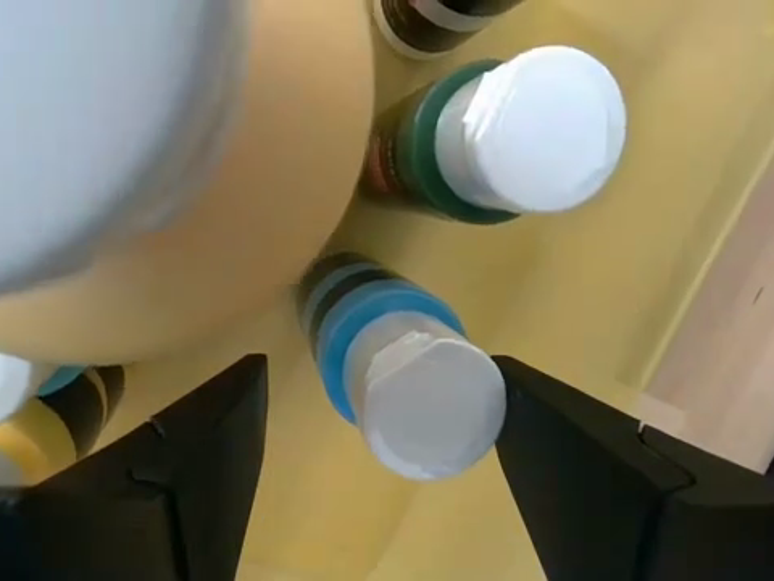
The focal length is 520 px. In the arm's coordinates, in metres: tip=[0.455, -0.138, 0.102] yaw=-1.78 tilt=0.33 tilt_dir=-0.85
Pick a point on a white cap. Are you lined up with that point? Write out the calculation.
White cap: pixel (415, 402)
Spot straight below the gripper: (377, 385)
Gap right in the picture ~ 0.000 m
Gap up in the picture ~ 0.002 m
Picture right, in the arm's axes = (cos(yaw), sin(yaw)) = (cos(-1.78), sin(-1.78)) = (-0.208, -0.978)
Picture up, in the arm's axes = (-sin(yaw), cos(yaw)) = (0.978, -0.208)
Move = gap right * picture right + gap up * picture up = 0.000 * (-0.208, -0.978) + 0.002 * (0.978, -0.208) = (0.002, 0.000) m
Goal = tip + move = (0.455, -0.138) + (0.002, 0.000) = (0.457, -0.138) m
Length of the move = sqrt(0.002**2 + 0.000**2) = 0.002 m
Lined up (within 0.02 m)? 0.002 < 0.02, so yes
